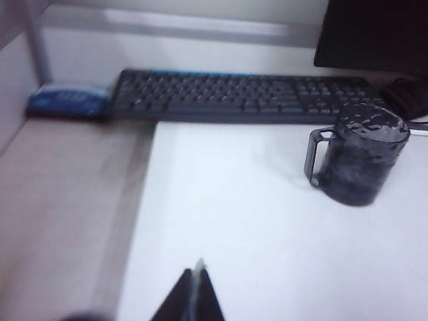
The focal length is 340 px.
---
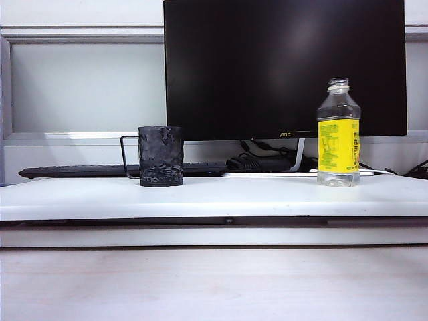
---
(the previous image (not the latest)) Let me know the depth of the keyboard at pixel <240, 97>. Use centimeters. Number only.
53.7

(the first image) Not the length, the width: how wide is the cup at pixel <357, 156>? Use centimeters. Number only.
9.1

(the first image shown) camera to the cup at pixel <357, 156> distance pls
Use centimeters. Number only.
37.6

